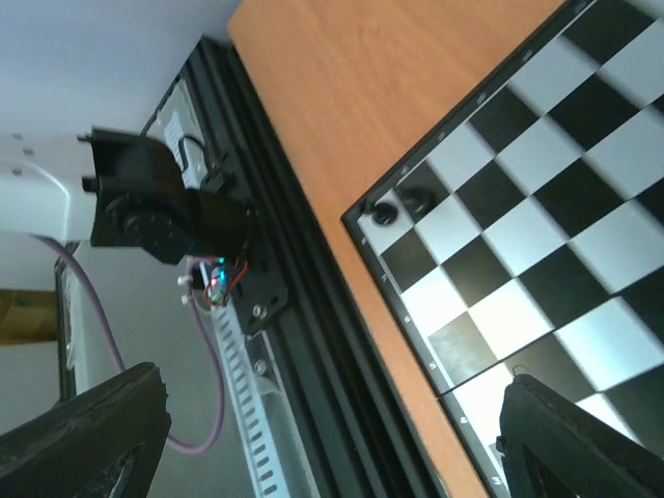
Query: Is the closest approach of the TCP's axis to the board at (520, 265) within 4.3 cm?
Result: no
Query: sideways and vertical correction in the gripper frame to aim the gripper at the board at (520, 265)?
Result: 9.6 cm right / 2.9 cm down
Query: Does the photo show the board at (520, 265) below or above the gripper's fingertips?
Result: above
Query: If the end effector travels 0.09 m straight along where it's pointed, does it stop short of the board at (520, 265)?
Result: yes
